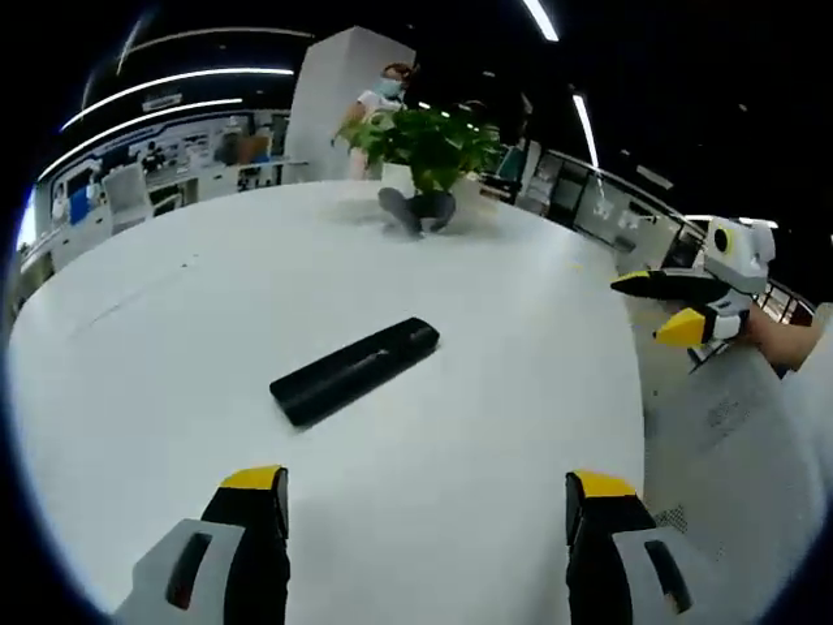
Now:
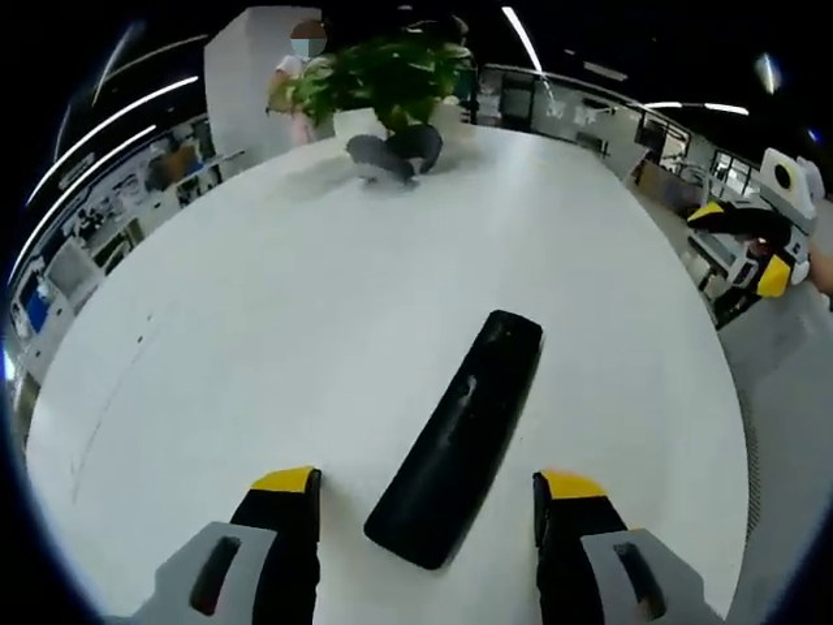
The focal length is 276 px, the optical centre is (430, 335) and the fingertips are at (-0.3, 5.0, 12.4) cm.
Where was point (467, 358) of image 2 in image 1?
[378, 335]
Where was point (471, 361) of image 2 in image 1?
[384, 340]
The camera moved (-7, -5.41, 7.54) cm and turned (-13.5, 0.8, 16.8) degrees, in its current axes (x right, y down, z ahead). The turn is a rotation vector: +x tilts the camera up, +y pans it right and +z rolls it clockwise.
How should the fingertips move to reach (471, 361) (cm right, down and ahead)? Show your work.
Same point in image 1: (384, 340)
Lens distortion: small
With the camera's turn undone = (384, 340) rotated by (13.5, -0.8, -16.8) degrees = (373, 289)
Disparity in x = 373 − 471 = -98 px
Pixels from centre = 373 − 430 = -57 px
Depth = (focal length × move right − pixels from centre × move ahead) ÷ disparity = (276 × (-7) − (-57) × 7.54) ÷ (-98) = (-1932 − (-429.78)) ÷ (-98) = -1502.22 ÷ (-98) = 15.3 cm
Right of the camera = (x − centre x) × depth ÷ focal length = (471 − 430) × 15.3 ÷ 276 = 2.3 cm
Down from the camera = (y − centre y) × depth ÷ focal length = (361 − 335) × 15.3 ÷ 276 = 1.4 cm
Offset = (right, down, depth) − fingertips = (2.3, 1.4, 15.3) − (-0.3, 5.0, 12.4) = (2.6, -3.6, 2.9) cm
Between the fingers? no
